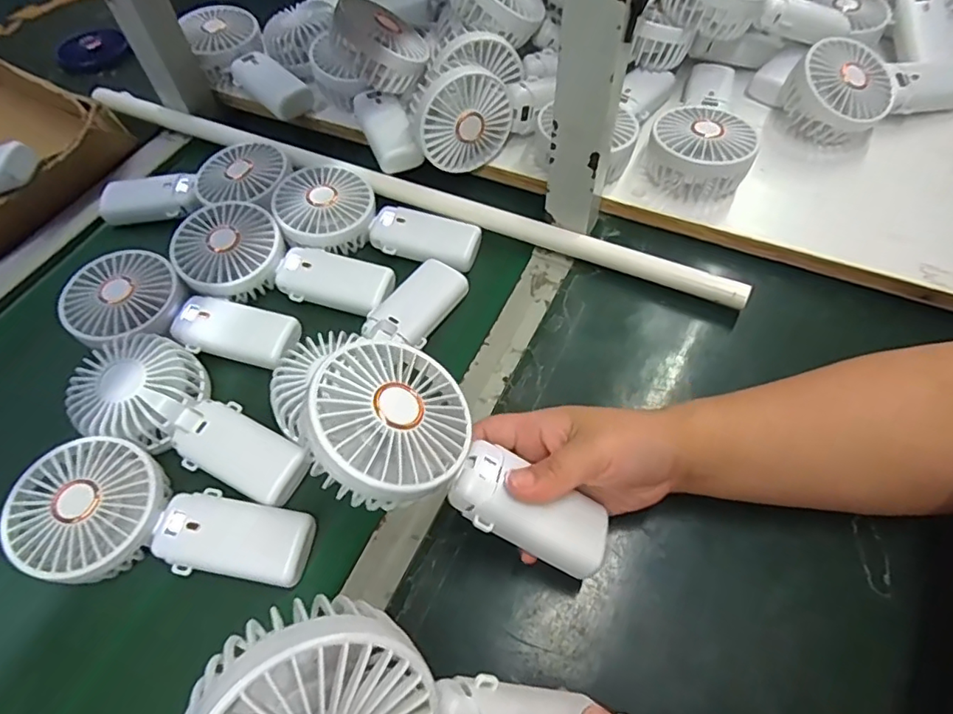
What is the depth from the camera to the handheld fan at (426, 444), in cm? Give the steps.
Edges: (300, 414), (608, 516)
Physical size across the line of sight ≈ 18.1 cm
Apparent size = √((608 − 300)² + (516 − 414)²) = 324 px
Focal length ≈ 560 px
Depth = focal length × physical size ÷ apparent size = 560 × 18.1 ÷ 324 = 31.3 cm
